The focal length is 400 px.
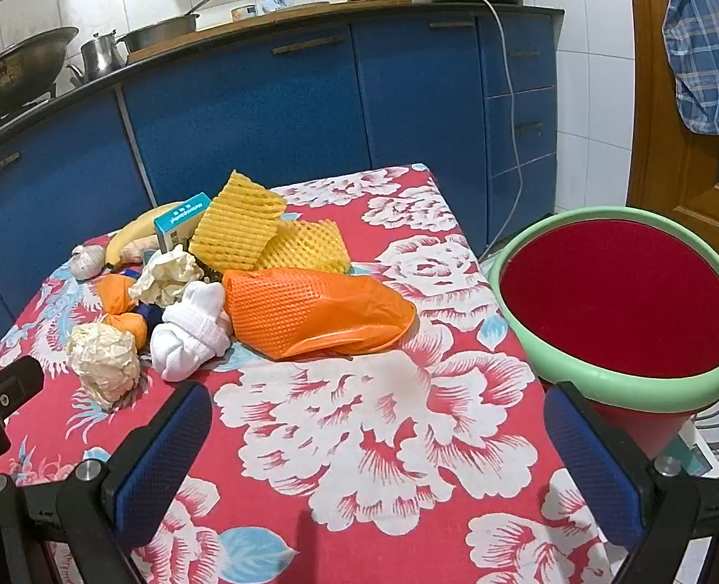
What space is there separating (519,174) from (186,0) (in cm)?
117.8

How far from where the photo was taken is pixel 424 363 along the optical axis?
23.1cm

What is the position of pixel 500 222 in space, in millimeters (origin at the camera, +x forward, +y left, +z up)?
(1196, -453, 223)

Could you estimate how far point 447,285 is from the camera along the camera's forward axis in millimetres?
287

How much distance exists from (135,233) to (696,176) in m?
1.328

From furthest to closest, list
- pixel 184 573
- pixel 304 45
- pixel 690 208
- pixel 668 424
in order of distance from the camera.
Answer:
pixel 690 208 → pixel 304 45 → pixel 668 424 → pixel 184 573

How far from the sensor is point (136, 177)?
60.7 cm

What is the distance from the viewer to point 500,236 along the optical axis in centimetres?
122.9

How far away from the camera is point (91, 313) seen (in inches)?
13.79

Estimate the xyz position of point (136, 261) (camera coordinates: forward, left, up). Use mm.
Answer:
(415, 266, 33)

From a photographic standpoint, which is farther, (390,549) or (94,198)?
(94,198)

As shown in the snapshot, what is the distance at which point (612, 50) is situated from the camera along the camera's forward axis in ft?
2.758

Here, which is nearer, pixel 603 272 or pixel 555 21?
pixel 603 272

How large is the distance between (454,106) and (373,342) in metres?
0.857

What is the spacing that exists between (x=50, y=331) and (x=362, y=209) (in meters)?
0.383

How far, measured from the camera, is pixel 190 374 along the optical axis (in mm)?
237

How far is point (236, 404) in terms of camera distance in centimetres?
22.8

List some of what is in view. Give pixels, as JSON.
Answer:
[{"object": "bin", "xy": [519, 321]}]
